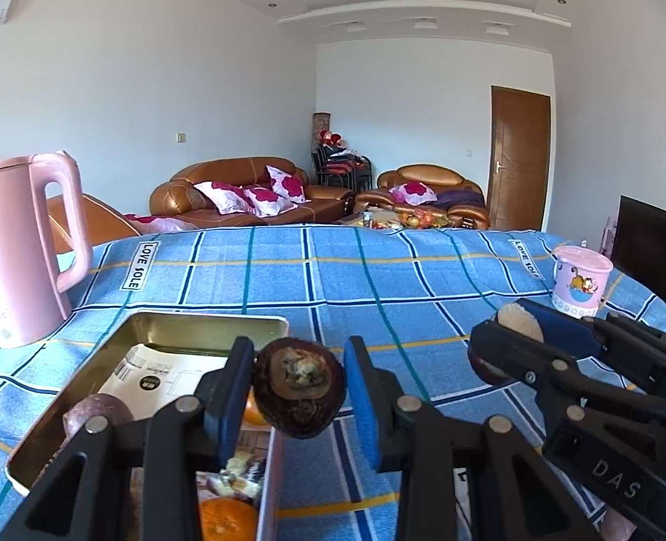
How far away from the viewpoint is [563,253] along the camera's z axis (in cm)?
36.7

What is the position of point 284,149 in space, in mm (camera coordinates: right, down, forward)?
(-603, -1573, 3772)

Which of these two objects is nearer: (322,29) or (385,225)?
(385,225)

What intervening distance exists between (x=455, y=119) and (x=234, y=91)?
2.845 metres

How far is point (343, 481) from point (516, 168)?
447.4 cm

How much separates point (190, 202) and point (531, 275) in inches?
91.10

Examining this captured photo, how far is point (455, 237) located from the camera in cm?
48.0

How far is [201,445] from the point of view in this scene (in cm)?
6.5

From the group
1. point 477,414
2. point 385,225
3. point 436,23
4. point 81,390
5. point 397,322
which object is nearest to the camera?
point 81,390

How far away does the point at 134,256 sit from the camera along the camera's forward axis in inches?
14.88

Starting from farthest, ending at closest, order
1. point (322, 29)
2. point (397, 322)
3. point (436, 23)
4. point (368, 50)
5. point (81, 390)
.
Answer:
point (368, 50), point (322, 29), point (436, 23), point (397, 322), point (81, 390)

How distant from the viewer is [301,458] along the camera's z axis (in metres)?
0.174

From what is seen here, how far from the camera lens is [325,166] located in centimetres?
397.0

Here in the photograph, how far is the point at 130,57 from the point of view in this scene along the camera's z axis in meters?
1.631

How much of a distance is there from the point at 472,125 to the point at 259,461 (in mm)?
4446

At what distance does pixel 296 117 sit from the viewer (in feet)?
12.746

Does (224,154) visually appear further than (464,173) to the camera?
No

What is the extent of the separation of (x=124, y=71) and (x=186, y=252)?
243.4 centimetres

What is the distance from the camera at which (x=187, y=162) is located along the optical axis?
8.245ft

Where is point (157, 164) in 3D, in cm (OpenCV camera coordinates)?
(-147.8, -91.5, 221.7)

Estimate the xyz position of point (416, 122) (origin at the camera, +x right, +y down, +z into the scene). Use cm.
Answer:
(119.5, -202.7, 382.8)

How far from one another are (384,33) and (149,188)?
3725mm

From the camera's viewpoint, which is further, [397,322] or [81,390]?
[397,322]
